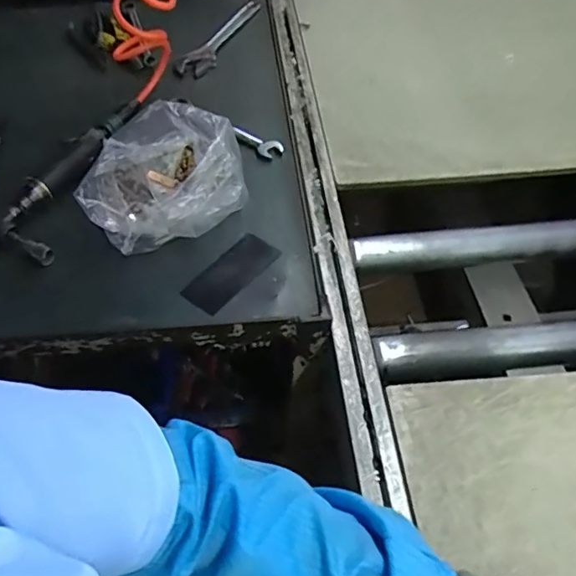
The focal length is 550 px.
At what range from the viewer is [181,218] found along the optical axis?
2.024 feet

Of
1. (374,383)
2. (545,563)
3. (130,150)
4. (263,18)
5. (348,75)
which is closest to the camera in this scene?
(545,563)

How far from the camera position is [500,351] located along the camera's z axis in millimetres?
620

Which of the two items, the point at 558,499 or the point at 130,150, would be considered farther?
the point at 130,150

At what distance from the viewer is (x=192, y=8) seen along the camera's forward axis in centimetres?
105.2

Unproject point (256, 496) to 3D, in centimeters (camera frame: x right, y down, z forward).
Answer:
(-2.1, 14.0, 36.2)

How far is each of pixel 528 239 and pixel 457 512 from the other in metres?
0.363

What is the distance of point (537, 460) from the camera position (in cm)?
52.3

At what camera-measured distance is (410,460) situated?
0.521 m

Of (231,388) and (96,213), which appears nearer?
(96,213)

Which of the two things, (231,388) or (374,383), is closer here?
(374,383)

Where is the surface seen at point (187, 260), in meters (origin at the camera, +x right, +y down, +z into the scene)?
(-0.120, -0.032, 0.641)

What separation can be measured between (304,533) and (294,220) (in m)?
0.413

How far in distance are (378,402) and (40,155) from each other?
59.6 centimetres

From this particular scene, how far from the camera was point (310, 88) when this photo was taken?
880mm

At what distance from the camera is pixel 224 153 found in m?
0.620

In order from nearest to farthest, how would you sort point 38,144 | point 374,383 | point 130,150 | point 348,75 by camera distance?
point 374,383 < point 130,150 < point 38,144 < point 348,75

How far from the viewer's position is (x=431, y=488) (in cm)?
50.6

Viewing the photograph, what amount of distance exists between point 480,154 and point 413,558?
1.930ft

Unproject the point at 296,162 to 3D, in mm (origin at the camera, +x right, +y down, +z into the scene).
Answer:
(10, -170, 760)

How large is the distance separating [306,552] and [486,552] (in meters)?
0.198

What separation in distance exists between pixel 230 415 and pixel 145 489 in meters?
0.642

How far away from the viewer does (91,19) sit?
37.24 inches
